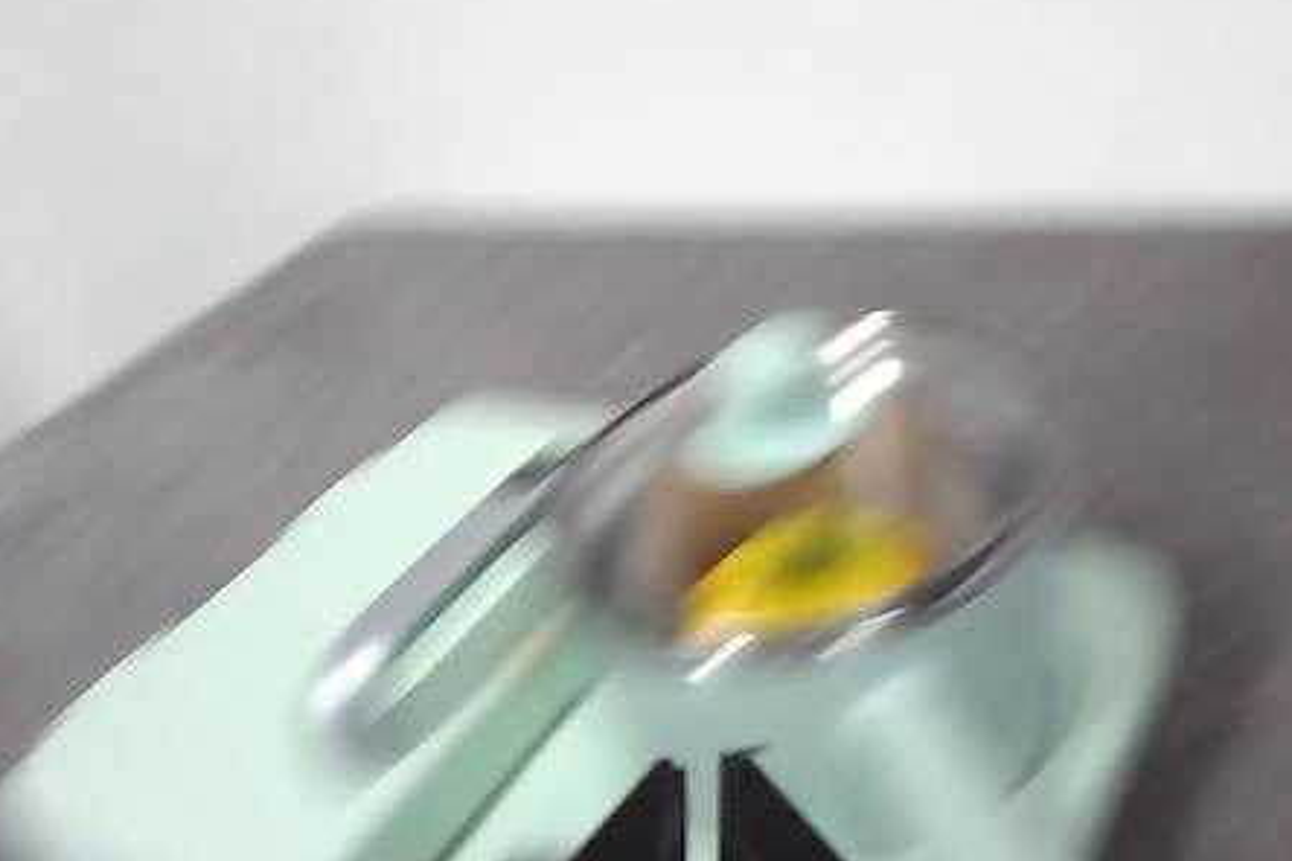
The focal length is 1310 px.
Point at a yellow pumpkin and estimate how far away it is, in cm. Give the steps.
Position in the image: (804, 562)
Edges: (682, 617), (922, 527)
Span in the image = √((922 − 682)² + (617 − 527)²) = 256 px
Actual span ≈ 8.5 cm
Distance from the camera = focal length × actual span / span in the image = 1310 × 8.5 / 256 = 43.5 cm
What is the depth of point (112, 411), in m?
0.94
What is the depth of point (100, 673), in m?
0.67
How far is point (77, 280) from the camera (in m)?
1.42
